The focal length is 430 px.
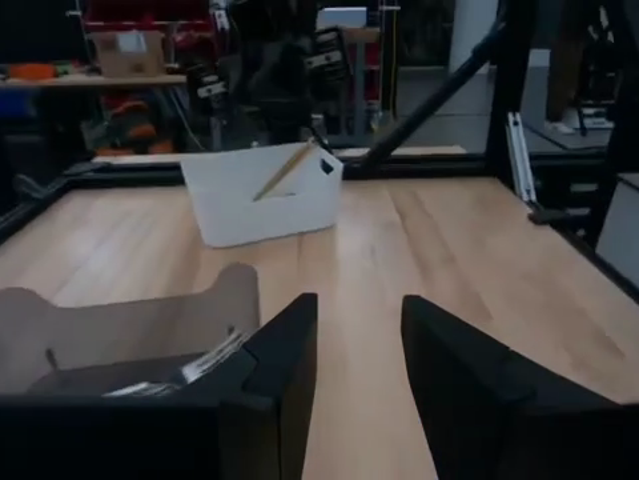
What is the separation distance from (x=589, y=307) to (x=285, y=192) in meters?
0.399

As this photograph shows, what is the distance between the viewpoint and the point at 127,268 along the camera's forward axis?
19.48 inches

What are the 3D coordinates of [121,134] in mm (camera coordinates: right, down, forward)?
(-1186, -635, 2608)

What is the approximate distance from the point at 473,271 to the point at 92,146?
3.003 meters

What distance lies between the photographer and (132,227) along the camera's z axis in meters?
0.591

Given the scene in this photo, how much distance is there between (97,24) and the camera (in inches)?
143.52

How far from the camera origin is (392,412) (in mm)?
308

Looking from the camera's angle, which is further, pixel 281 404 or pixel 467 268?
pixel 467 268

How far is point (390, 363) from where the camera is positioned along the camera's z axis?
35.2 centimetres

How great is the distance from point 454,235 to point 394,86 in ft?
13.591

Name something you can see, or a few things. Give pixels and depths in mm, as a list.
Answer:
- gold-handled utensil (285, 170): 606 mm

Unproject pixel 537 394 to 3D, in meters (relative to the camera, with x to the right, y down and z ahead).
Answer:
(0.030, 0.021, 0.059)

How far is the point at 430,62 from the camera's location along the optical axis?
15.927ft

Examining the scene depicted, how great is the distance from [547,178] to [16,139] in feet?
9.820

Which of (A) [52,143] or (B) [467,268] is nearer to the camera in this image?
(B) [467,268]

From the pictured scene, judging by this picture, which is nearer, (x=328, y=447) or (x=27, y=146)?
(x=328, y=447)

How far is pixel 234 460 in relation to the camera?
39 mm

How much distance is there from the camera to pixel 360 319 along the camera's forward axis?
40.5 centimetres
